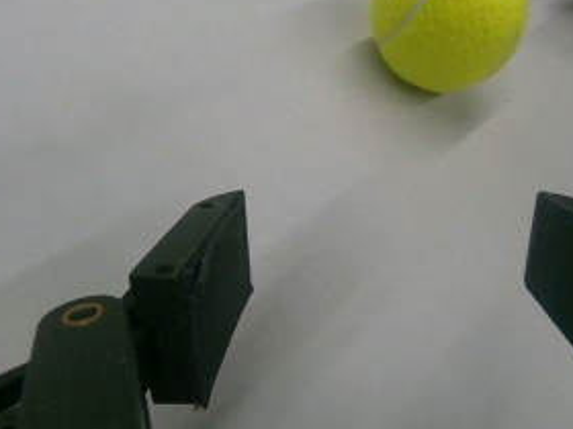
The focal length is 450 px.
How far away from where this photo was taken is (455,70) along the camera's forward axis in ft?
0.572

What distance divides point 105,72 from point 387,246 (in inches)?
4.77

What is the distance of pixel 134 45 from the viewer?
7.11 inches

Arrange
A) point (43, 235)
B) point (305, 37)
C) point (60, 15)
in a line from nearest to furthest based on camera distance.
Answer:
point (43, 235)
point (60, 15)
point (305, 37)

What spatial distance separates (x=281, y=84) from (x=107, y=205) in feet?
0.281

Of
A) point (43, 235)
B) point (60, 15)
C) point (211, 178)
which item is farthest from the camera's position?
point (60, 15)

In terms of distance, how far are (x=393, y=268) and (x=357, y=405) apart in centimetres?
4.9

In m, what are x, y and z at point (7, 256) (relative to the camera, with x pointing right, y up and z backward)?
(-0.076, -0.012, -0.132)

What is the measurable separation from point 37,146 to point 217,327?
10.4 centimetres

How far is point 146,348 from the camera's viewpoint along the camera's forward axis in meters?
0.070

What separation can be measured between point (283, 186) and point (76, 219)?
0.217 ft

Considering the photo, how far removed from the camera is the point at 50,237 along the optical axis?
13.7cm

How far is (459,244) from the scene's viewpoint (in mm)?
169

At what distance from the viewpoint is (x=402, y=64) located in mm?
185

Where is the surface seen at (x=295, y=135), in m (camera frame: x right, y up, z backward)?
(0.004, 0.031, -0.177)

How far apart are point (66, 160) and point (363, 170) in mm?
103

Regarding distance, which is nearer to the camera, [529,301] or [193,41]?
[529,301]

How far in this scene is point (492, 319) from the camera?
0.509 feet

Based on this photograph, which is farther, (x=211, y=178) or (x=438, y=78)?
(x=438, y=78)

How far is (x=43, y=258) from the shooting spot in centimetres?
13.4

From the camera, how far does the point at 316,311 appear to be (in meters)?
0.143

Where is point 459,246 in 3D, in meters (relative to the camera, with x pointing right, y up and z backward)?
(0.068, -0.013, -0.168)

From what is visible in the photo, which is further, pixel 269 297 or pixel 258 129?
pixel 258 129
